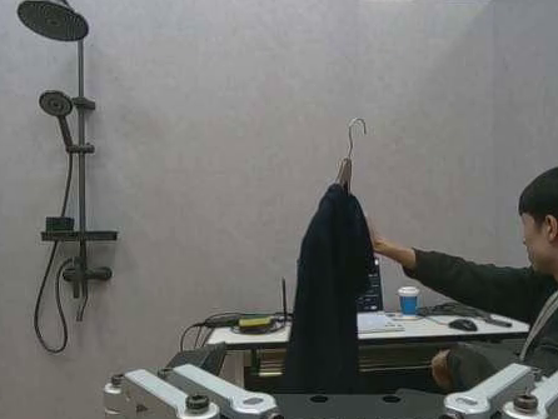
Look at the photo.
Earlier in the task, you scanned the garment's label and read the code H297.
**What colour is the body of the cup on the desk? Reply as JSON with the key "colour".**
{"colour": "blue"}

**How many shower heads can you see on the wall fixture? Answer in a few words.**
Two shower heads

**Out of point (55,317) and the garment seen at (328,288), which is closer in?**
The garment seen at (328,288)

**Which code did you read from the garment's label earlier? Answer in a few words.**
H297

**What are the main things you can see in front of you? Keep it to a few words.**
Shower set, hanging garment, person, desk, cup, mouse

**what depth is point (193,258) at**
Roughly 2.16 m

